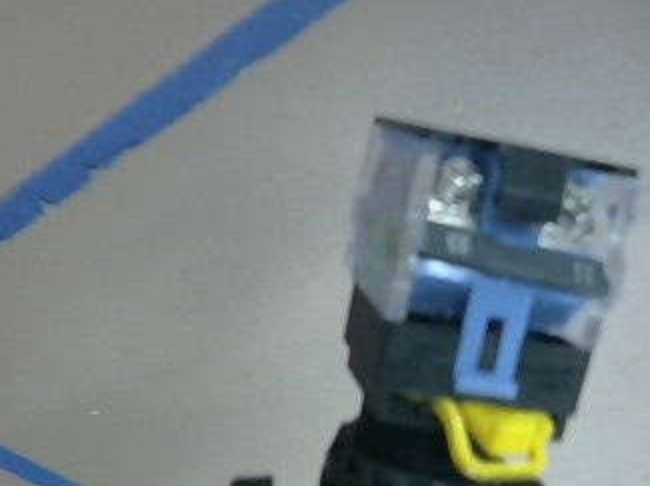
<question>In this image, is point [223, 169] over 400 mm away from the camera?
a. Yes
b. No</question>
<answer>b. No</answer>
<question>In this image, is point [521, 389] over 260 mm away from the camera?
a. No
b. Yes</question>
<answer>a. No</answer>
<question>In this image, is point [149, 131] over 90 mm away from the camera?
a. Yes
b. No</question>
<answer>a. Yes</answer>
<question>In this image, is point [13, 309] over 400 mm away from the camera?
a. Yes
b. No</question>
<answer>b. No</answer>
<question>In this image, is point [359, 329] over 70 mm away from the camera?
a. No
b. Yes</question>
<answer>b. Yes</answer>
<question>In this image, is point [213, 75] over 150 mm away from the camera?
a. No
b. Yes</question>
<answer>b. Yes</answer>
